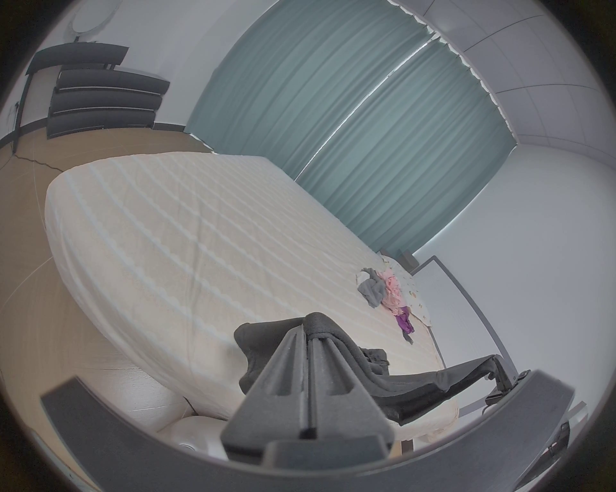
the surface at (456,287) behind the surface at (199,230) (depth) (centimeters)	75.1
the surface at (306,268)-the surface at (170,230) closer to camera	surface at (170,230)
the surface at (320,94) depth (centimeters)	127.6
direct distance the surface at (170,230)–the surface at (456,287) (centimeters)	186.6
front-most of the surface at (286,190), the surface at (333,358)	surface at (333,358)
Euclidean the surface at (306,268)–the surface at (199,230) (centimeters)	37.4
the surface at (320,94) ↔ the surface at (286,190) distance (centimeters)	116.8
